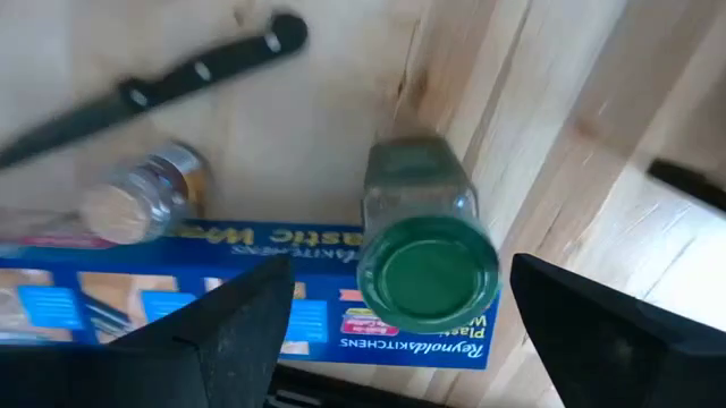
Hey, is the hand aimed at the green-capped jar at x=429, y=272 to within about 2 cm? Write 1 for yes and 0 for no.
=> 1
